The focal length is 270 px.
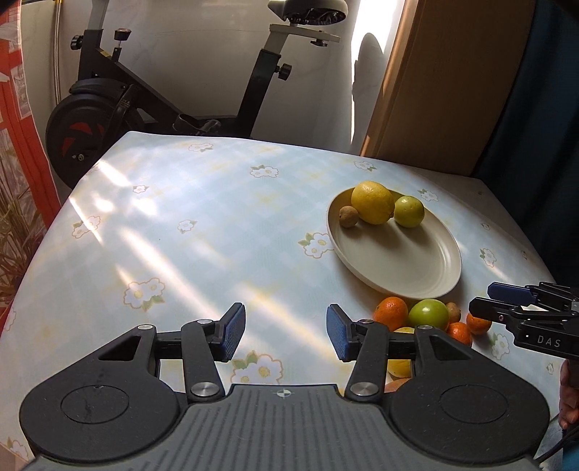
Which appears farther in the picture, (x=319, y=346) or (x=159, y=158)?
(x=159, y=158)

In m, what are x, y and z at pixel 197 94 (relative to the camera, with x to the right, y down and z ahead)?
(-0.362, -0.613, 0.938)

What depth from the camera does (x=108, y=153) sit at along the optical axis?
41.6cm

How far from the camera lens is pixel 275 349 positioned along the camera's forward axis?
232 mm

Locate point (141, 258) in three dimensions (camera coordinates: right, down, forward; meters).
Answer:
(-0.163, 0.015, 0.274)

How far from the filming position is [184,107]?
3.176 ft

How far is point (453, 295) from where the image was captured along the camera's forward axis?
303 millimetres

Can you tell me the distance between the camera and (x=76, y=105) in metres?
0.609

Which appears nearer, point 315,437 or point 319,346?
point 315,437

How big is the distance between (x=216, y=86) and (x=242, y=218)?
86.7 centimetres

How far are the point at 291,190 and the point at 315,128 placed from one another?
823mm

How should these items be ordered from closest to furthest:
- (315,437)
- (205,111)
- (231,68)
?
(315,437)
(231,68)
(205,111)

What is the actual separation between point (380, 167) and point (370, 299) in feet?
1.048

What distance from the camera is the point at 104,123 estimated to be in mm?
682

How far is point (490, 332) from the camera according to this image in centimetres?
26.8

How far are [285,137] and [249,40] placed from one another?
1.516ft

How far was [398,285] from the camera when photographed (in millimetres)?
298

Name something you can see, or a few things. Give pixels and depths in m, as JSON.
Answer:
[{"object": "yellow-green fruit", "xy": [409, 211], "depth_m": 0.348}, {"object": "large yellow citrus", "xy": [372, 201], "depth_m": 0.329}, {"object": "cream plate", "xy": [416, 268], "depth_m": 0.321}, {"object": "small brown fruit", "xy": [349, 216], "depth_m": 0.338}, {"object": "pale blue floral cloth", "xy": [181, 225], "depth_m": 0.317}, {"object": "green apple", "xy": [429, 313], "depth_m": 0.233}]
